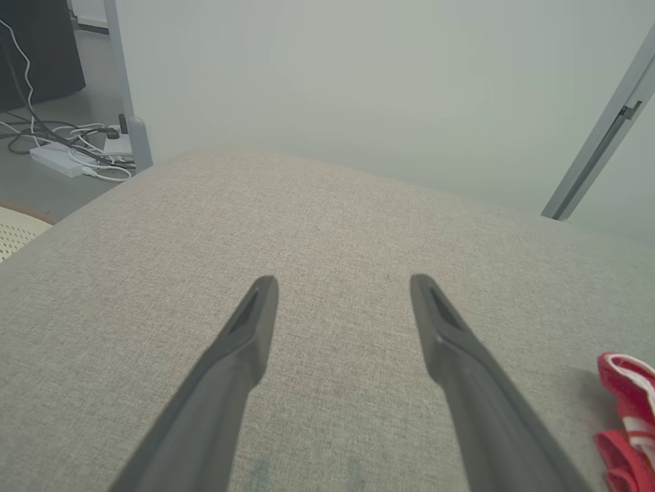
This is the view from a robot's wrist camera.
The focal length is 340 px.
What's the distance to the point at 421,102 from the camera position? 64.0 cm
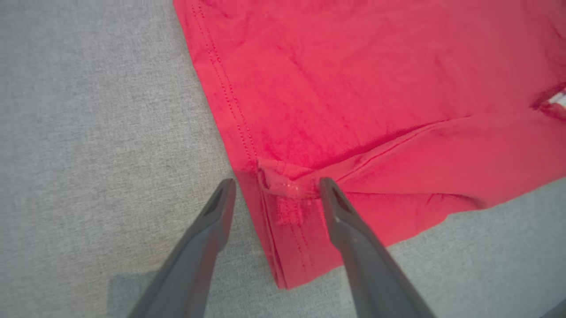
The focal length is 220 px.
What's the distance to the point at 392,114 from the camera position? 16.2 cm
